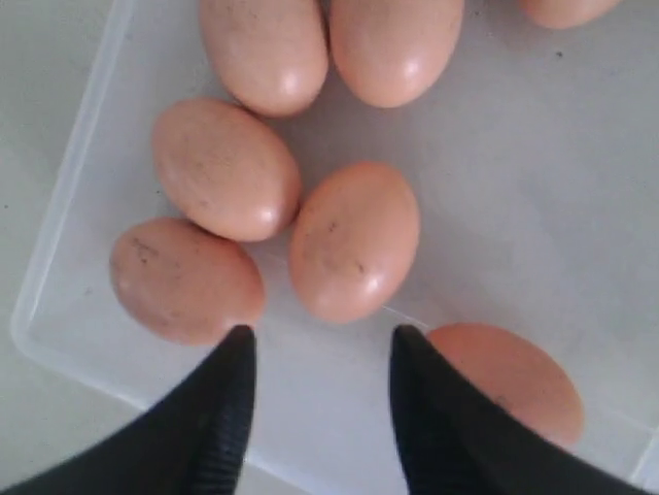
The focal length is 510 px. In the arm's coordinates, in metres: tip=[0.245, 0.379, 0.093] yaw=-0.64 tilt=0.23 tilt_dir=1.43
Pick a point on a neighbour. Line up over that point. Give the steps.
Neighbour: pixel (228, 171)
Going straight down, the gripper lands at: (339, 305)
Gap right in the picture ≈ -0.037 m
Gap up in the picture ≈ 0.042 m
Picture right, in the arm's axes = (cos(yaw), sin(yaw)) = (cos(-0.64), sin(-0.64)) = (0.802, -0.597)
Picture up, in the arm's axes = (-sin(yaw), cos(yaw)) = (0.597, 0.802)
Move = gap right × picture right + gap up × picture up = -0.037 × (0.802, -0.597) + 0.042 × (0.597, 0.802) = (-0.005, 0.056) m
Goal = tip + move = (0.245, 0.379) + (-0.005, 0.056) = (0.240, 0.435) m
Length of the move = √((-0.005)² + 0.056²) = 0.056 m
Lined up before the move (within 0.02 m)? 0.056 ≥ 0.02, so no
